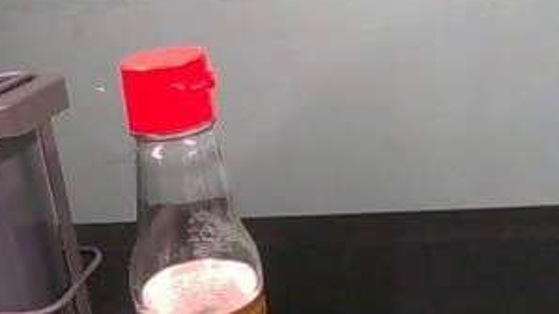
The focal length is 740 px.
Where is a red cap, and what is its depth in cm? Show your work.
Location: (167, 81)
Opposite edges: (123, 96), (214, 86)
Size in pixels = sqrt((214 - 123)^2 + (96 - 86)^2) = 92 px
Actual size ≈ 3.0 cm
Depth = focal length * actual size / size in pixels = 740 * 3.0 / 92 = 24.1 cm
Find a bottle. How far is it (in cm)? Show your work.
Location: (195, 260)
Opposite edges: (131, 293), (260, 268)
Size in pixels = sqrt((260 - 131)^2 + (293 - 268)^2) = 131 px
Actual size ≈ 4.6 cm
Depth = focal length * actual size / size in pixels = 740 * 4.6 / 131 = 26.0 cm
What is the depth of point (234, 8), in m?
0.813
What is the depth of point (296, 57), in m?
0.819
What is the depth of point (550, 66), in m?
0.769
